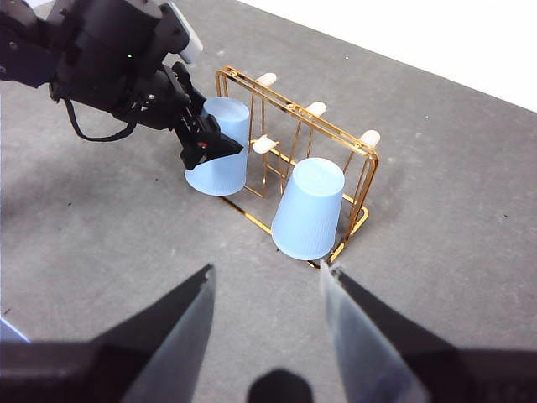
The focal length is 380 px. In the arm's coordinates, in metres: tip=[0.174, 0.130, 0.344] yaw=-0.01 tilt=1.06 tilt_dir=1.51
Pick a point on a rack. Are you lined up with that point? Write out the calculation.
Rack: at (366, 180)
Where the gripper would land, going straight down: below the picture
Gap right in the picture ≈ 0.116 m
Gap up in the picture ≈ 0.224 m
Picture right, in the arm's axes = (cos(yaw), sin(yaw)) = (cos(-0.01), sin(-0.01)) = (1.000, -0.010)
Picture up, in the arm's axes = (-sin(yaw), cos(yaw)) = (0.010, 1.000)
Move = gap right × picture right + gap up × picture up = 0.116 × (1.000, -0.010) + 0.224 × (0.010, 1.000) = (0.118, 0.223) m
Target = tip + move = (0.174, 0.130) + (0.118, 0.223) = (0.292, 0.353) m
Length of the move = √(0.118² + 0.223²) = 0.252 m
Lined up (within 0.02 m)? 0.252 ≥ 0.02, so no
